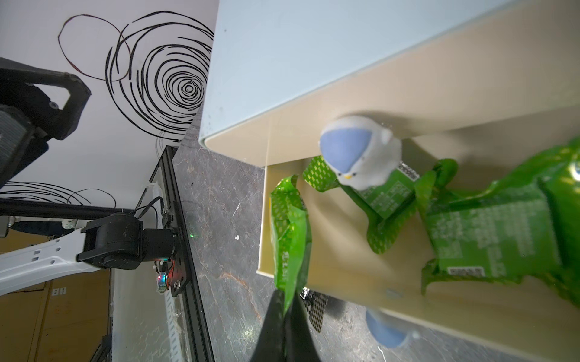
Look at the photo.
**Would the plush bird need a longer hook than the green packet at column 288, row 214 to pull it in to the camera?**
No

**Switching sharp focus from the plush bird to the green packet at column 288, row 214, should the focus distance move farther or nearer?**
Farther

